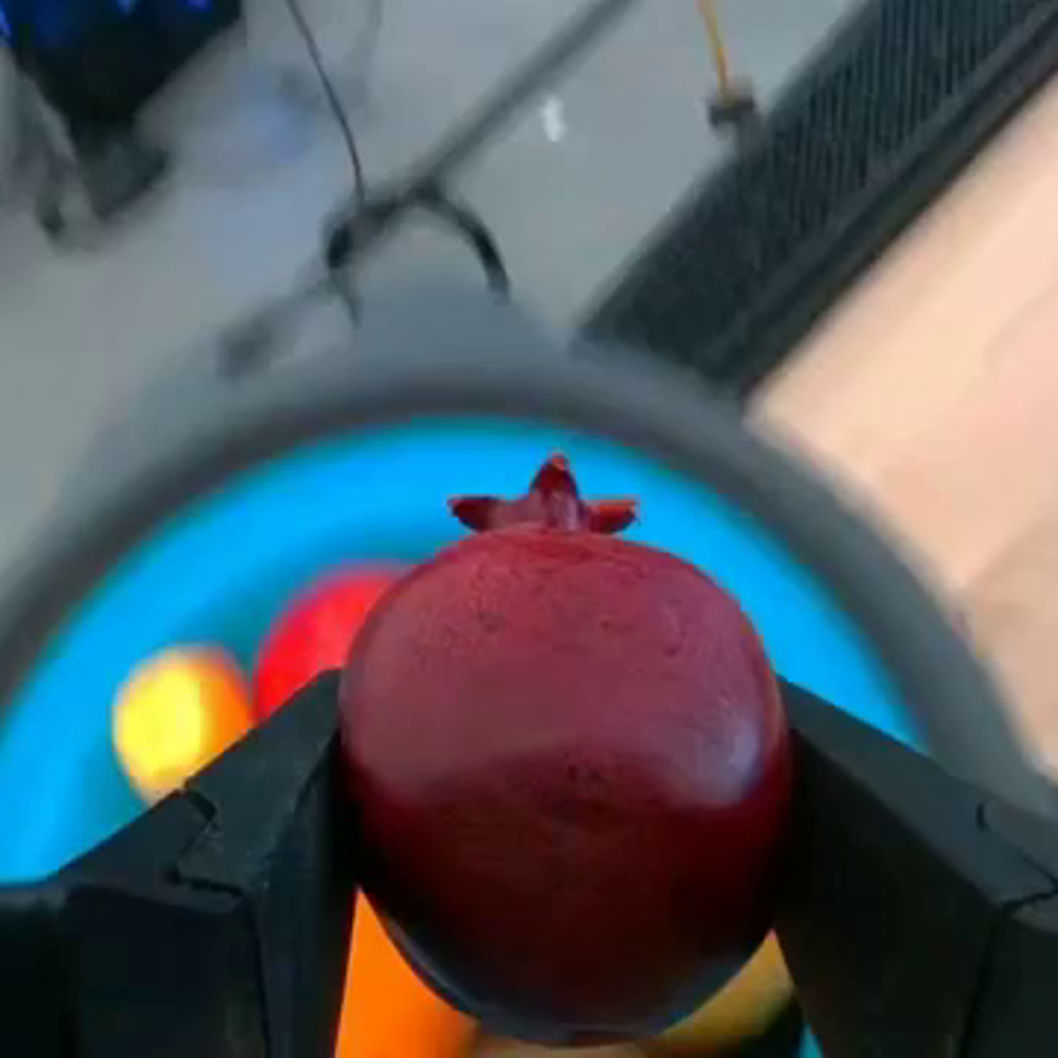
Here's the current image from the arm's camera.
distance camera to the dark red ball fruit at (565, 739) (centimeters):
7.9
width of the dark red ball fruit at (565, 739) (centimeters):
4.5
